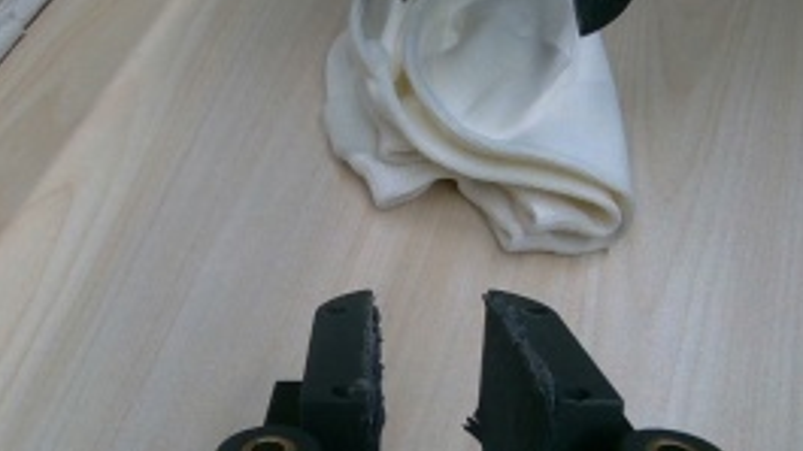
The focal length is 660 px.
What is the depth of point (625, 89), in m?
0.214
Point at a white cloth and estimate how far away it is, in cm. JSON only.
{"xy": [474, 98], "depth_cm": 18.3}
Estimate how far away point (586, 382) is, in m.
0.078
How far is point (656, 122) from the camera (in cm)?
20.9
